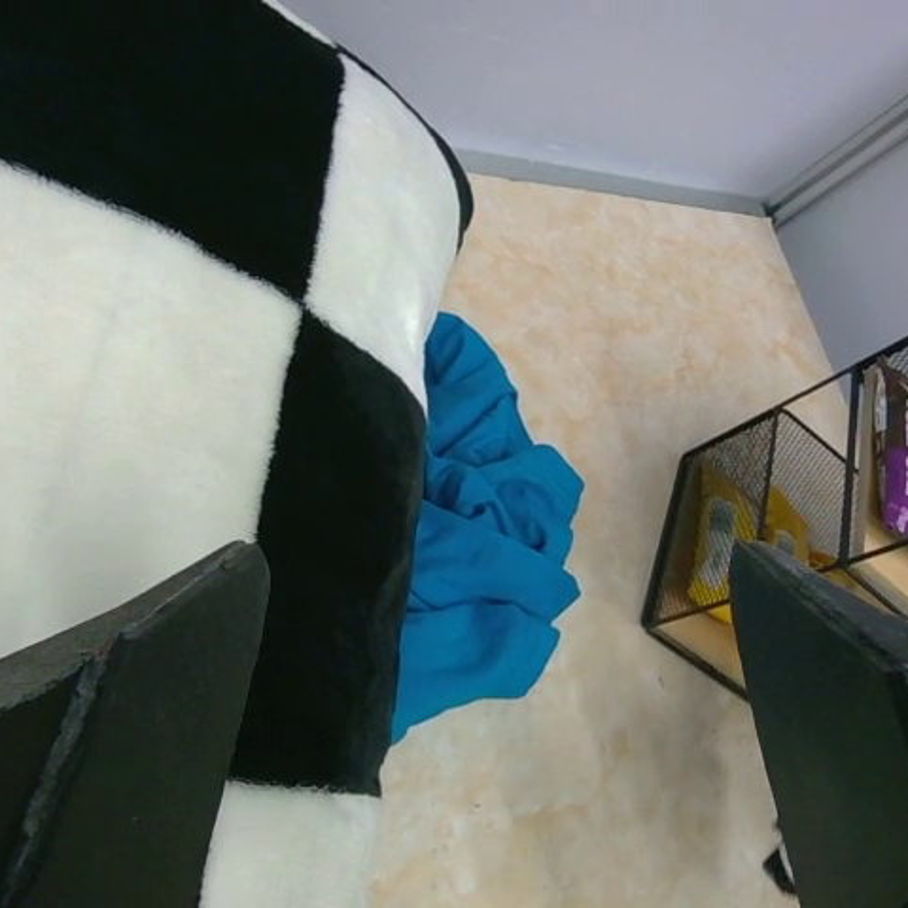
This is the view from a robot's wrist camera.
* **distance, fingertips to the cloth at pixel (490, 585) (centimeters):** 29.9
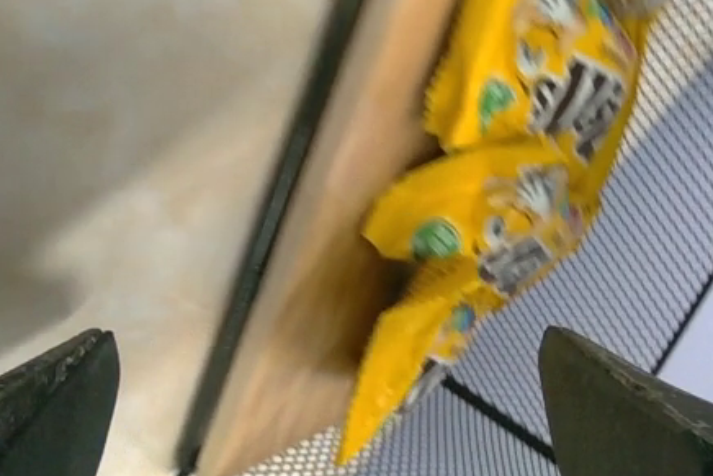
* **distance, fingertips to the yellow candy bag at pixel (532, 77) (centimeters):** 9.9
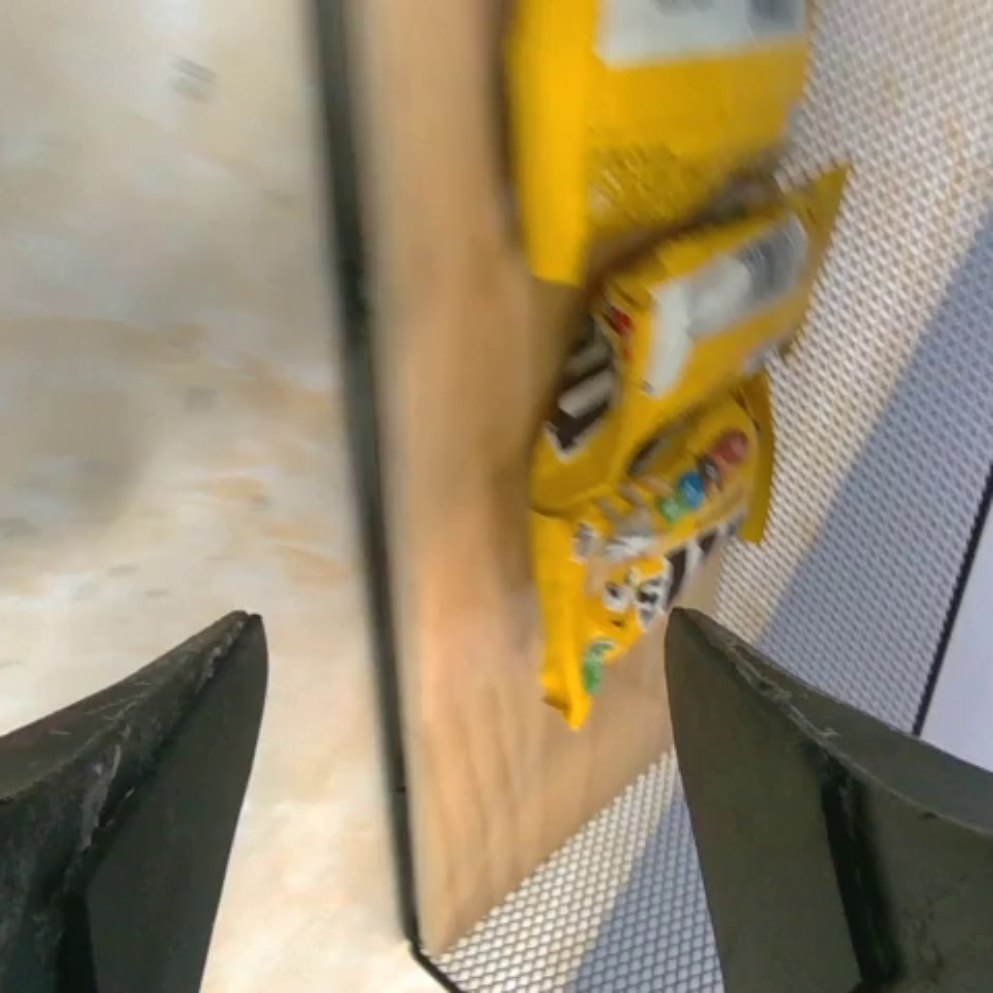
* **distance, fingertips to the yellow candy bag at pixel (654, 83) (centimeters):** 10.8
